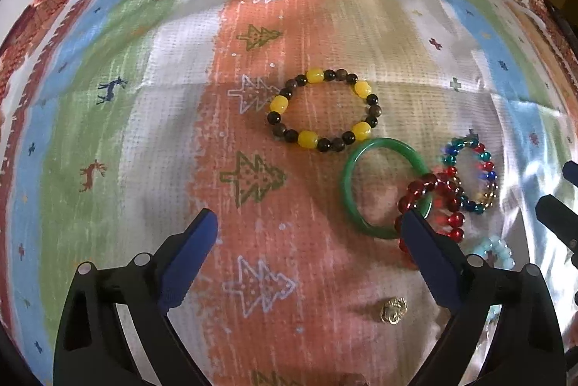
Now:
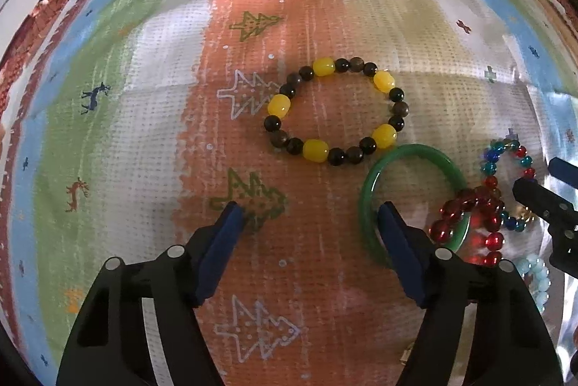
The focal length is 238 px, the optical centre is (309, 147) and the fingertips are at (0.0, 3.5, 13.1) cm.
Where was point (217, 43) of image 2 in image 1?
[226, 50]
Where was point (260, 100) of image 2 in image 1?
[263, 99]
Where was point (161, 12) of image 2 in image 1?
[175, 18]
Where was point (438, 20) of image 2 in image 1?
[413, 38]
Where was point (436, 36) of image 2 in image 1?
[408, 53]
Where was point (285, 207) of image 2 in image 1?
[284, 181]
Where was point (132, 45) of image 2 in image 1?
[149, 45]
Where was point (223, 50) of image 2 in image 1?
[232, 57]
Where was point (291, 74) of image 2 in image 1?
[289, 80]
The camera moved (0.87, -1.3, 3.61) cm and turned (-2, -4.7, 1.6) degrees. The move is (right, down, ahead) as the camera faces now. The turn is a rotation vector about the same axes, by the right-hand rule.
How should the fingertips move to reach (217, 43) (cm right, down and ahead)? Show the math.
Match in image 1: (226, 50)
Lens distortion: noticeable, but triangulation still works here
With the camera's turn undone = (226, 50) rotated by (2, 4.7, -1.6) degrees = (244, 45)
Shift in x = 244 − 217 = 27 px
Pixels from centre = 244 − 309 = -65 px
Depth = (focal length × move right − pixels from centre × move ahead) ÷ shift = (238 × 0.87 − (-65) × 3.61) ÷ 27 = (207.06 − (-234.65)) ÷ 27 = 441.71 ÷ 27 = 16.4 cm
Right of the camera ≈ -7.3 cm
Down from the camera ≈ -8.2 cm
From the fingertips = (right, down, depth) − fingertips = (-7.3, -8.2, 16.4) − (0.0, 3.5, 13.1) = (-7.3, -11.7, 3.3) cm
Between the fingers? no
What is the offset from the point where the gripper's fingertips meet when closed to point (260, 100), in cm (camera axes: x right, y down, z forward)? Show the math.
Match in image 1: (263, 99)
Lens distortion: small
With the camera's turn undone = (263, 99) rotated by (2, 4.7, -1.6) degrees = (281, 92)
Shift in x = 281 − 260 = 21 px
Pixels from centre = 281 − 309 = -28 px
Depth = (focal length × move right − pixels from centre × move ahead) ÷ shift = (238 × 0.87 − (-28) × 3.61) ÷ 21 = (207.06 − (-101.08)) ÷ 21 = 308.14 ÷ 21 = 14.7 cm
Right of the camera = (x − centre x) × depth ÷ focal length = (260 − 309) × 14.7 ÷ 238 = -3.0 cm
Down from the camera = (y − centre y) × depth ÷ focal length = (100 − 147) × 14.7 ÷ 238 = -2.9 cm
From the fingertips = (right, down, depth) − fingertips = (-3.0, -2.9, 14.7) − (0.0, 3.5, 13.1) = (-3.0, -6.4, 1.6) cm
Between the fingers? no
